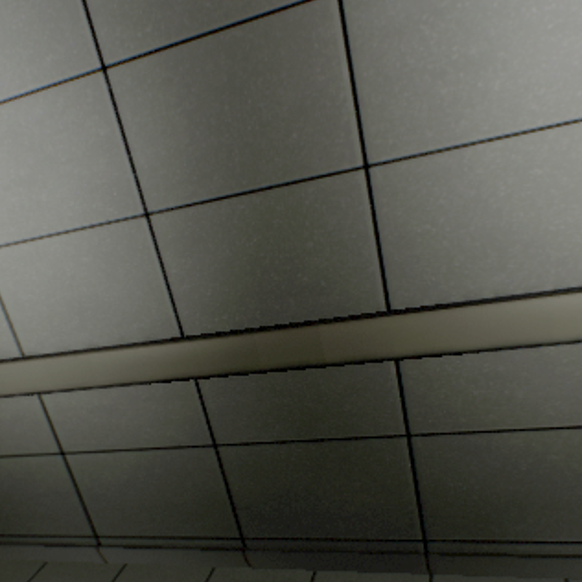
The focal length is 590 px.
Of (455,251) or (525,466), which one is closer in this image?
(455,251)

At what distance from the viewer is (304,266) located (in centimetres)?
210

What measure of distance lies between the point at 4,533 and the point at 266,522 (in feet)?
5.11

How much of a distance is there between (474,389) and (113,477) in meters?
1.68

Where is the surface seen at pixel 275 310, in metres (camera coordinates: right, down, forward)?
(-0.06, 0.09, 2.18)

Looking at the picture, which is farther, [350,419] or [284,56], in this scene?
[350,419]

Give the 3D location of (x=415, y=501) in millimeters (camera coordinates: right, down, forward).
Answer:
(490, 842, 2244)

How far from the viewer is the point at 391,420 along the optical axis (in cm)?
218

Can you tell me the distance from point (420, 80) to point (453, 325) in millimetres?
748

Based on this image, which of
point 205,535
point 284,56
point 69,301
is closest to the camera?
point 284,56

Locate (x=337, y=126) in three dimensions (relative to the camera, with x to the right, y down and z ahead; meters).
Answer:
(0.14, -0.49, 1.95)

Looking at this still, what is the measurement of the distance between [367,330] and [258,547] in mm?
1201

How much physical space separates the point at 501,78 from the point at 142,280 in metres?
1.39

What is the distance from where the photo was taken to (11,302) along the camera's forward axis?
251cm

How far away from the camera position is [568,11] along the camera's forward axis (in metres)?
1.71

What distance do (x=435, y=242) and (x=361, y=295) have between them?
301mm

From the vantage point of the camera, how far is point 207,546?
261 cm

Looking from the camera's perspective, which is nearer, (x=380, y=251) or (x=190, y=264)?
(x=380, y=251)

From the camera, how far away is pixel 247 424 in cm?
235

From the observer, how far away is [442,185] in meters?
1.91

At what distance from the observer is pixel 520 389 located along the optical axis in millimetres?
2012

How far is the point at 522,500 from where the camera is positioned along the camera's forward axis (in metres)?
2.12

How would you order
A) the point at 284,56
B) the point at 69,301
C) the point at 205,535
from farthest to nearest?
the point at 205,535 → the point at 69,301 → the point at 284,56
